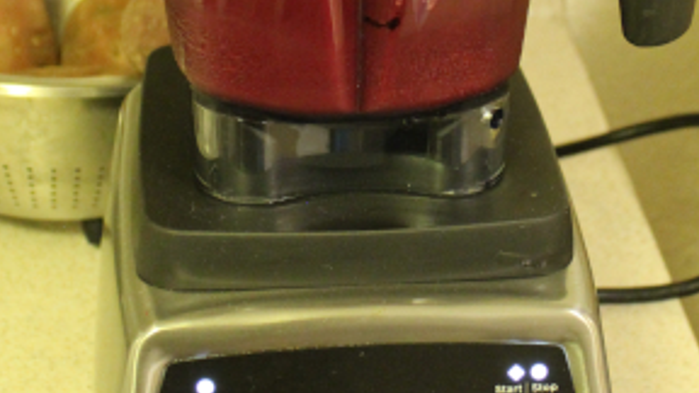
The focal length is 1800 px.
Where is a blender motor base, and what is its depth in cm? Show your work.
Position in the image: (341, 219)
Edge pixels: (137, 204), (569, 224)
Size in the image = √((569 − 137)² + (224 − 204)²) = 432 px
Physical size ≈ 17.1 cm
Depth = focal length × physical size / size in the image = 1800 × 17.1 / 432 = 71.3 cm
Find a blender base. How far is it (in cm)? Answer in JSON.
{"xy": [343, 389], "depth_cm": 69.6}
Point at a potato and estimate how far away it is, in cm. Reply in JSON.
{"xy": [144, 23], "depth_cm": 93.8}
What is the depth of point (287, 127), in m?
0.717
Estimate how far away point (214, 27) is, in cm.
71.6
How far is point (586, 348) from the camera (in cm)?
70.4
